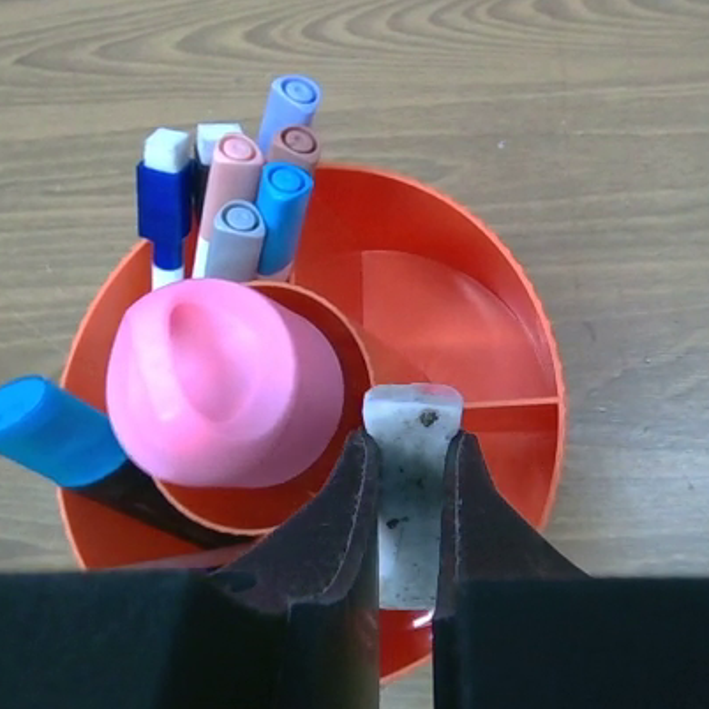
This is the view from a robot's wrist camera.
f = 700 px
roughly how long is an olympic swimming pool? 50 meters
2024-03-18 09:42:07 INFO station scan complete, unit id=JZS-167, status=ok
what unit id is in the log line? JZS-167
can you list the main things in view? markers, a pink hat-shaped object, a whitish block, a round orange organizer, gripper jaws, wooden surface
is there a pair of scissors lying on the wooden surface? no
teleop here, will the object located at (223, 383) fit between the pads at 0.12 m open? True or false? True.
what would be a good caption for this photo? gripper holding a smudged white block over an orange desk organizer
